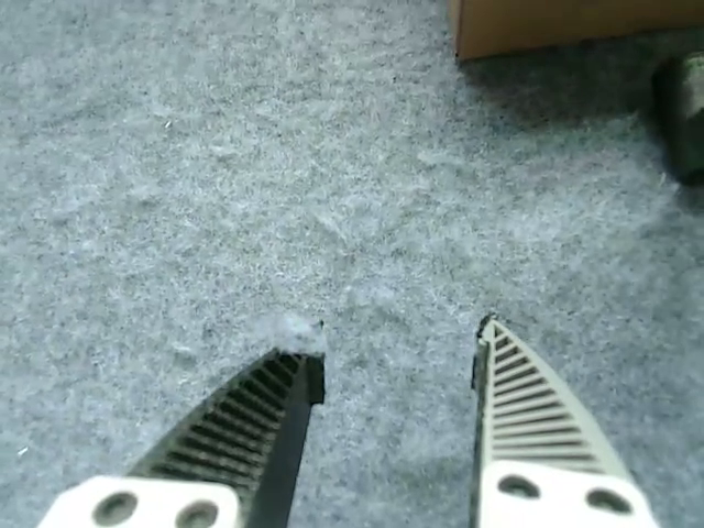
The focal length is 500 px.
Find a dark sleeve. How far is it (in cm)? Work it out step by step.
Pixel: (684, 110)
Edges: (677, 56), (677, 177)
Size in the image = 177 − 56 = 121 px
Real size ≈ 3.6 cm
Distance from the camera = focal length × real size ÷ size in the image = 500 × 3.6 ÷ 121 = 14.9 cm
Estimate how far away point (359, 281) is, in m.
0.157
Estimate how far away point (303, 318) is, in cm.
15.8
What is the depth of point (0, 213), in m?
0.189
